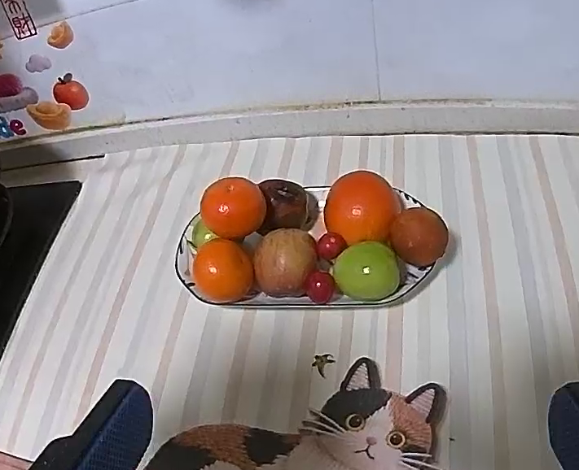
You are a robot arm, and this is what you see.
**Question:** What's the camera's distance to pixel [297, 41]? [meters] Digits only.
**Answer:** 0.574

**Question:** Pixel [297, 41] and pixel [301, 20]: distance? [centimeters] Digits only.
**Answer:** 2.8

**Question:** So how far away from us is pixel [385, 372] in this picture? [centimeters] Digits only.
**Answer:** 43.1

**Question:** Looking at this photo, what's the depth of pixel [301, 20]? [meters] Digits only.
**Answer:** 0.552

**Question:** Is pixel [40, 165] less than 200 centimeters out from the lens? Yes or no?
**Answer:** yes

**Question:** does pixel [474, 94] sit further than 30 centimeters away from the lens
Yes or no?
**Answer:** yes

